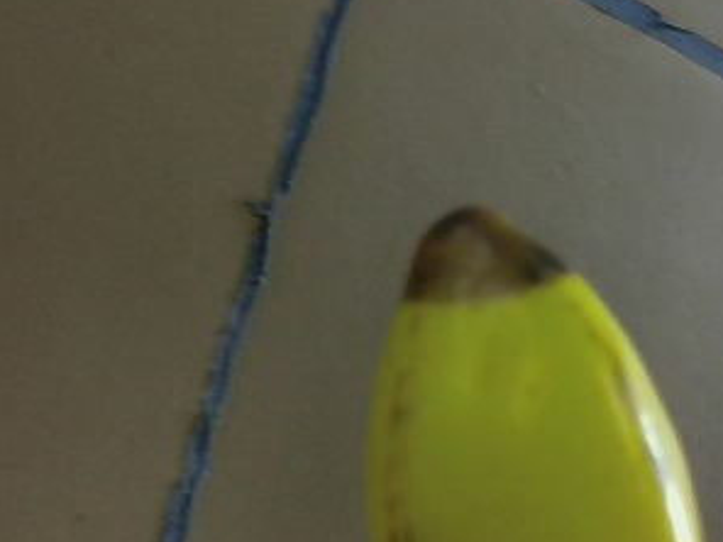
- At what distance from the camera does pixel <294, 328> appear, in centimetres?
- 34.8 centimetres
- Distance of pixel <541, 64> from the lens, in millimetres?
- 380 millimetres
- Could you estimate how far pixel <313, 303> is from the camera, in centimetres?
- 35.0 centimetres
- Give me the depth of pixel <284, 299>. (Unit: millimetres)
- 344 millimetres
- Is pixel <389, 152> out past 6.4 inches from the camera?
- yes
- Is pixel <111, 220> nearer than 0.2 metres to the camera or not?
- no
